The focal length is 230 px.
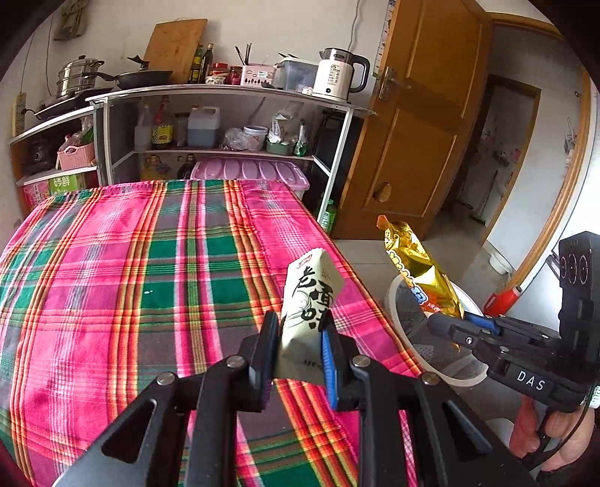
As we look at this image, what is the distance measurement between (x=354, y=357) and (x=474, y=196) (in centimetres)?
365.3

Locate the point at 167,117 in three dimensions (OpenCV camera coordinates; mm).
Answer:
(-637, -688, 848)

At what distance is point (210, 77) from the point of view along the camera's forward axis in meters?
0.771

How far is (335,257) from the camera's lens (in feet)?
1.007

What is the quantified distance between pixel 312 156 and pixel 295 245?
1.019 metres

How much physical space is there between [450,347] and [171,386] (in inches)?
19.88

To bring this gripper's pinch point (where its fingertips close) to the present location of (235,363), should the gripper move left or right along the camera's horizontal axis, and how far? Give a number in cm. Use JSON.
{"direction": "left", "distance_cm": 2.2}

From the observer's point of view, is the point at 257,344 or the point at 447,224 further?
the point at 447,224

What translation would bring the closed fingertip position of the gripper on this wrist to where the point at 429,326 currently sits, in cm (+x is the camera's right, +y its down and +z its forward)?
(10.2, 1.8, 2.0)

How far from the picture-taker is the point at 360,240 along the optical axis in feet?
4.500

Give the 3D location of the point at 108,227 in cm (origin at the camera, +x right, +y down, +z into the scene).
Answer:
(-27.8, -4.4, 25.4)

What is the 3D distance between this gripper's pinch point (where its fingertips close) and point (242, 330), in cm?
8.7

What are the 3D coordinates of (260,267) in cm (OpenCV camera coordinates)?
(-4.2, 1.2, 26.2)

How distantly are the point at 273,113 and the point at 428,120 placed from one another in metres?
0.856

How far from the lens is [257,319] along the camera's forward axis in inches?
8.21

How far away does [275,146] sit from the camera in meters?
1.078

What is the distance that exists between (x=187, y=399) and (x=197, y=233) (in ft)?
0.848

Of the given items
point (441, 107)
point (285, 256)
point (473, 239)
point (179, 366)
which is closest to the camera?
point (179, 366)

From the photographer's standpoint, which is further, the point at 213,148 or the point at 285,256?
the point at 213,148

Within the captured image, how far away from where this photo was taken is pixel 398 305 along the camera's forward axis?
1.402ft

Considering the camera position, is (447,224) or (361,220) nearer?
(361,220)

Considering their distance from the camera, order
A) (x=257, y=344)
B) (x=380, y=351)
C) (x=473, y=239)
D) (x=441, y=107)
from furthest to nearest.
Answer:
(x=473, y=239) > (x=441, y=107) > (x=380, y=351) > (x=257, y=344)

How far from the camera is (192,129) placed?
928 mm

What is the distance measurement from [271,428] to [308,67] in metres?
1.185

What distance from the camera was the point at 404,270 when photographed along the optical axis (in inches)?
6.40

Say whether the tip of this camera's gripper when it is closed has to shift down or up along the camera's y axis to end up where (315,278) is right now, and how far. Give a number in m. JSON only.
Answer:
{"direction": "up", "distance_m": 0.024}

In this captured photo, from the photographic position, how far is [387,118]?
0.888m
